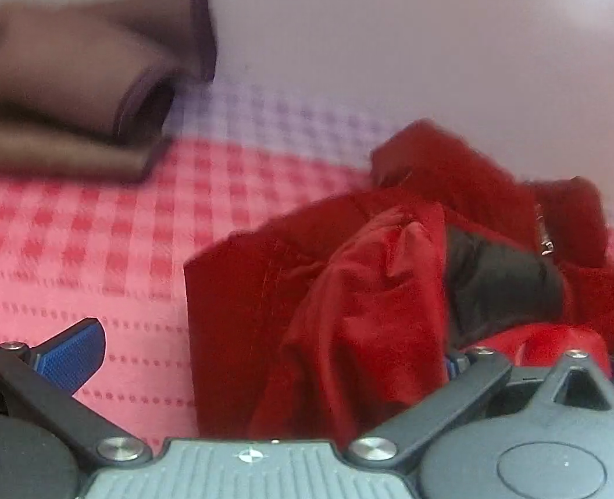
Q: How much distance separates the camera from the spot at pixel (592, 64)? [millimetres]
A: 374 mm
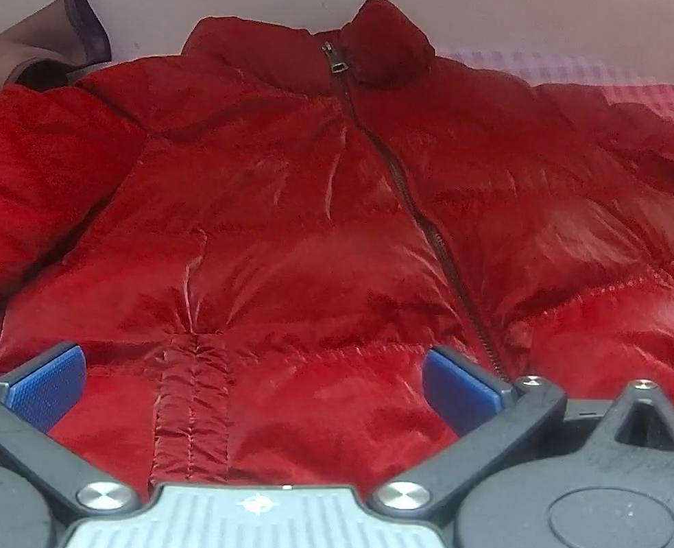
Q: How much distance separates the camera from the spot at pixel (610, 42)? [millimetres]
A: 530 mm
